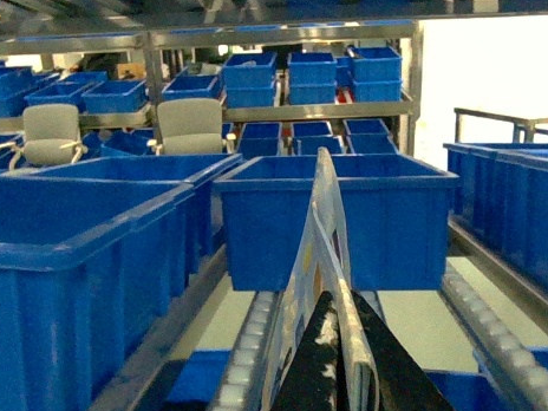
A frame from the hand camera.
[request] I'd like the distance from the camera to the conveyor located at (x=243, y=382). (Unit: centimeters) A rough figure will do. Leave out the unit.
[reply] 49
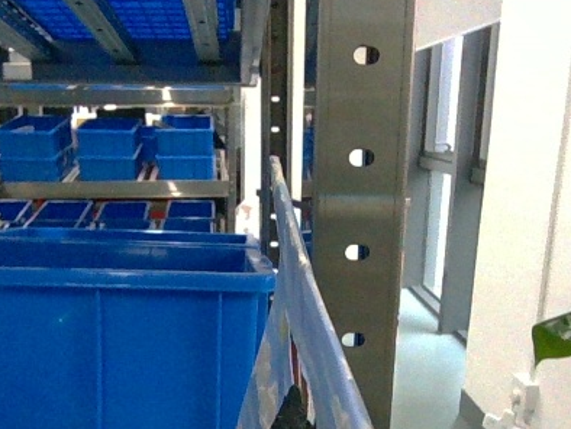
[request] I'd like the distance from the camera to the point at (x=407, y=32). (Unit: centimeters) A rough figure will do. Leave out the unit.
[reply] 30
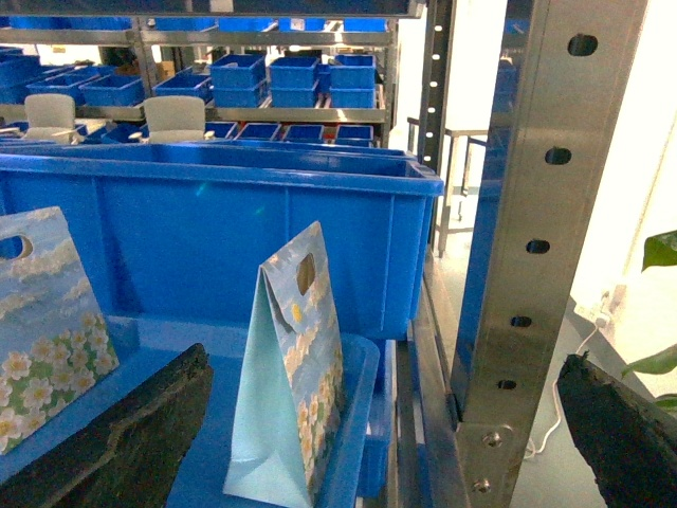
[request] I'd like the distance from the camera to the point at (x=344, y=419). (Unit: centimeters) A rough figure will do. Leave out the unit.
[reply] 33
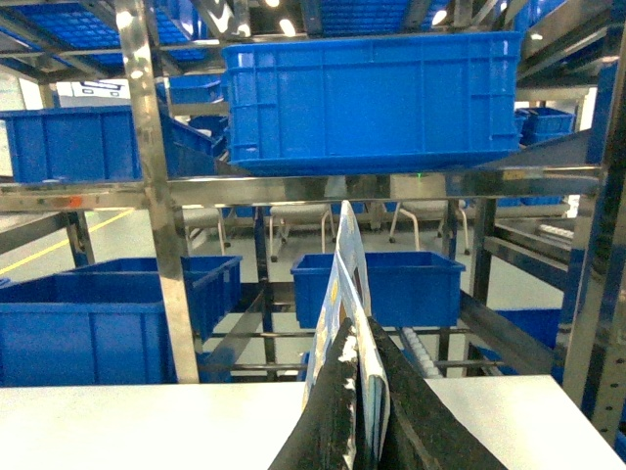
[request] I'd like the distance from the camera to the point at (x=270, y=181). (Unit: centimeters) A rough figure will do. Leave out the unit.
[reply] 56
